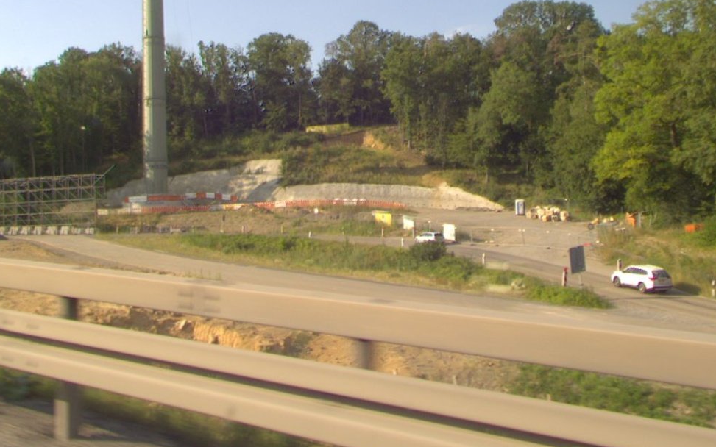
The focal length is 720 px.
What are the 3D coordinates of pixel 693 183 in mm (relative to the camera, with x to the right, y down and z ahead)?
(35000, -4146, 76508)

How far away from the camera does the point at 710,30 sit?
66.1 m

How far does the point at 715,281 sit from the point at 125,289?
1552 inches

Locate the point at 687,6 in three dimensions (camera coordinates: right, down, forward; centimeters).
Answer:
(3343, -2114, 7268)

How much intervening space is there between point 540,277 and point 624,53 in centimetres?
3283

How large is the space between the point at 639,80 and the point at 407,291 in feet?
135

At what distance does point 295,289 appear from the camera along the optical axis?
5194 cm

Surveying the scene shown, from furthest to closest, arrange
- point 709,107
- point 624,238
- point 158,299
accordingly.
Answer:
point 624,238 > point 709,107 > point 158,299

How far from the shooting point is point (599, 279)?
5667 cm

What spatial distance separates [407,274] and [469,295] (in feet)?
56.8

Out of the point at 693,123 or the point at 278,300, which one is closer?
the point at 278,300

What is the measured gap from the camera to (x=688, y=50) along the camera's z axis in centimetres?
7072

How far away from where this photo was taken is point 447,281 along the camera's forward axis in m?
60.3

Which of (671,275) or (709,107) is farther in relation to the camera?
(709,107)

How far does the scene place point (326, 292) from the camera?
5019cm

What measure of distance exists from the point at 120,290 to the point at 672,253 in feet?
150

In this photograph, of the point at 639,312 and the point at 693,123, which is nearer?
the point at 639,312

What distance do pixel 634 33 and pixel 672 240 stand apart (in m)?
21.5

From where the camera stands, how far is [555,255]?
233 feet

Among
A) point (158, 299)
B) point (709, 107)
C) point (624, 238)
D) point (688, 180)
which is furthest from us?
point (688, 180)

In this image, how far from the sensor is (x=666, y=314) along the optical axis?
42.8 m

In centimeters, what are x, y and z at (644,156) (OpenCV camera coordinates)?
(2999, -675, 7631)

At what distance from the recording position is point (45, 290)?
47531 mm
